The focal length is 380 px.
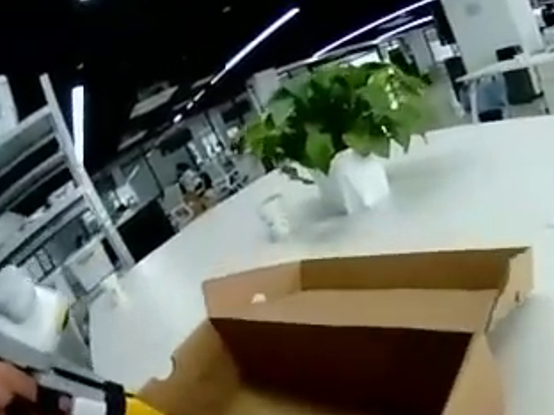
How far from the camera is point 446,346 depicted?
194 mm

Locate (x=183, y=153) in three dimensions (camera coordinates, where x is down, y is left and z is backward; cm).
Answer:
(-95.8, 164.8, -636.0)

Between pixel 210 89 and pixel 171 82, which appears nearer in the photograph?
pixel 171 82

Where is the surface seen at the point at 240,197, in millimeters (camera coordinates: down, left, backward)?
(-46, 167, -1703)

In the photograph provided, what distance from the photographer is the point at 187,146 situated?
637.8 cm

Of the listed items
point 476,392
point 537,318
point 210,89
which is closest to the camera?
point 476,392

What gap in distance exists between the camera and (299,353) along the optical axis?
304 millimetres

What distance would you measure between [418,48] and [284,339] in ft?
20.862

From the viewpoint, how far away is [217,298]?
0.398m

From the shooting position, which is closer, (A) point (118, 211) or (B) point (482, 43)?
(B) point (482, 43)

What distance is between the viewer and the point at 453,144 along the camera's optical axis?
90.6 centimetres

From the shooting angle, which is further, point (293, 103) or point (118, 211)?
point (118, 211)

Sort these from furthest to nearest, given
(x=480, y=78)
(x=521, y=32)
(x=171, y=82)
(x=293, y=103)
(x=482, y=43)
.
(x=171, y=82)
(x=482, y=43)
(x=521, y=32)
(x=480, y=78)
(x=293, y=103)

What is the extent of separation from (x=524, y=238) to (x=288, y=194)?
919 mm

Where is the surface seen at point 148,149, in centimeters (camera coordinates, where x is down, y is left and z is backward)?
(-104.3, 228.0, -624.2)

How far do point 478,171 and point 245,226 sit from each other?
680mm

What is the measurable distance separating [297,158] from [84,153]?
626.9 cm

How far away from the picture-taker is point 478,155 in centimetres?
74.6

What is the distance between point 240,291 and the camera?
0.424m

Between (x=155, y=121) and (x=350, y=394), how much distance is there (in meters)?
6.623

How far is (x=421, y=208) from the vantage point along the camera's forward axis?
0.605 m

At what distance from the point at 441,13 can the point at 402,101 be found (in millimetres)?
5765

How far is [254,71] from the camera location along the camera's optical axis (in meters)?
6.368
